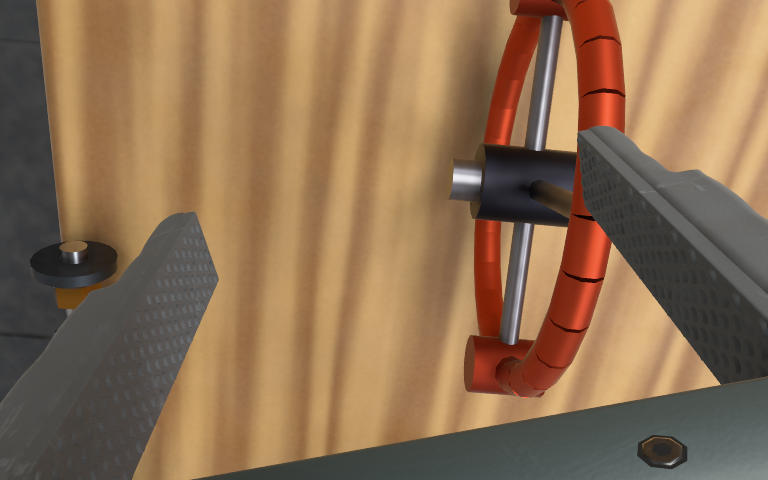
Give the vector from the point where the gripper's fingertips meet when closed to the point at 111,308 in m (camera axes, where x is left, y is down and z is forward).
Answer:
(0.062, 0.025, -0.055)

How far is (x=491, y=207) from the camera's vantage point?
12.37 inches

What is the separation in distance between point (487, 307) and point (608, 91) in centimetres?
17.1

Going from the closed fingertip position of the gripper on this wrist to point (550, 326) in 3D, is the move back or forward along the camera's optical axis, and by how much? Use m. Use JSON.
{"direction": "forward", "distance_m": 0.046}

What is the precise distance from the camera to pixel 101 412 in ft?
0.432

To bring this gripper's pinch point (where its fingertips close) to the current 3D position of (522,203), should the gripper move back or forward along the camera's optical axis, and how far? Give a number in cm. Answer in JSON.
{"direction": "forward", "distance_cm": 10.4}

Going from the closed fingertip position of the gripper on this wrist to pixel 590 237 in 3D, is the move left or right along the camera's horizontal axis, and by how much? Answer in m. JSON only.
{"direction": "right", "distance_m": 0.068}

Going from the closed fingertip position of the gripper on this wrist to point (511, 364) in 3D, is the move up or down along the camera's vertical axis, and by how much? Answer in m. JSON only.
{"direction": "down", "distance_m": 0.065}

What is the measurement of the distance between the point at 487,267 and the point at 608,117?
0.176m

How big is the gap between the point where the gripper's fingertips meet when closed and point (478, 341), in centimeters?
14.8

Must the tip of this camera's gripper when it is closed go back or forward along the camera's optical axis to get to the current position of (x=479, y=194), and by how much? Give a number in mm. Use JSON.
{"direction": "forward", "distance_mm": 110}

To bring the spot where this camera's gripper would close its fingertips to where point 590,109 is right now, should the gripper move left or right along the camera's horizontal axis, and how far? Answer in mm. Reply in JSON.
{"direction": "right", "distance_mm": 68}

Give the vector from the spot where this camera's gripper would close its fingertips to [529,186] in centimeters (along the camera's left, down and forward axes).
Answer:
(-6.3, -1.4, 10.2)

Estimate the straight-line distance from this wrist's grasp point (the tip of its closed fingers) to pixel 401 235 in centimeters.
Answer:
25.2

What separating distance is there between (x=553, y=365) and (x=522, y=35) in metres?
0.177

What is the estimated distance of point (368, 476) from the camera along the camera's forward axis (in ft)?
0.246

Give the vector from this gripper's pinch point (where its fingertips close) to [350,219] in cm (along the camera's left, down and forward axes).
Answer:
(2.4, -0.4, 24.6)

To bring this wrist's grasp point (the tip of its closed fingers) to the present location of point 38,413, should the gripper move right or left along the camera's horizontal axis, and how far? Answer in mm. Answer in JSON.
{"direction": "left", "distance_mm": 62}

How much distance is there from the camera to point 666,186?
0.150 m

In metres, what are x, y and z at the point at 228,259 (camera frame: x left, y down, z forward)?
(0.104, 0.013, 0.465)
